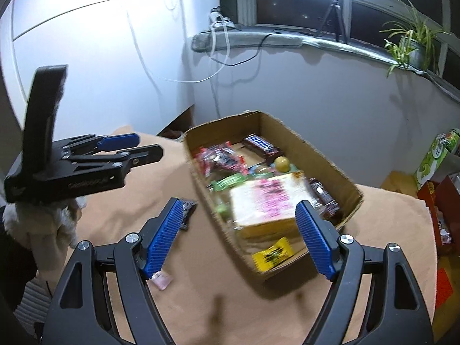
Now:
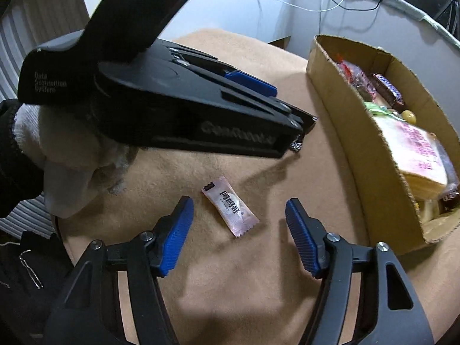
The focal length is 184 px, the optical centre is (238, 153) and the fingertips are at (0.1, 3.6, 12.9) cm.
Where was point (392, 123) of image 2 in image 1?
[250, 186]
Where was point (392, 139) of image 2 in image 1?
[245, 202]
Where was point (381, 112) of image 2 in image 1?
[238, 181]
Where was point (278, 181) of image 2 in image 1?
[176, 252]
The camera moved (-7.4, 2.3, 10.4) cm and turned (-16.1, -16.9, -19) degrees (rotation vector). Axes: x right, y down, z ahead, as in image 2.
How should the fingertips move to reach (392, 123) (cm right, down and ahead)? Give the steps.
Same point in image 1: (250, 186)
Lens distortion: too large to triangulate
Depth by eye ≈ 13.5 cm
Right of the camera ≈ 15.7 cm
Down from the camera ≈ -3.1 cm
From the fingertips = (right, down, depth) - fingertips = (15.7, -3.1, 13.5) - (0.1, 3.6, 12.9) = (15.6, -6.7, 0.6) cm
Between the fingers? no
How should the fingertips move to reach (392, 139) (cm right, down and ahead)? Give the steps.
Same point in image 1: (245, 202)
Lens distortion: too large to triangulate
Depth by eye ≈ 12.1 cm
Right of the camera ≈ 13.9 cm
Down from the camera ≈ -1.3 cm
From the fingertips = (right, down, depth) - fingertips = (13.9, -1.3, 12.1) - (0.1, 3.6, 12.9) = (13.8, -4.9, -0.8) cm
Between the fingers? no
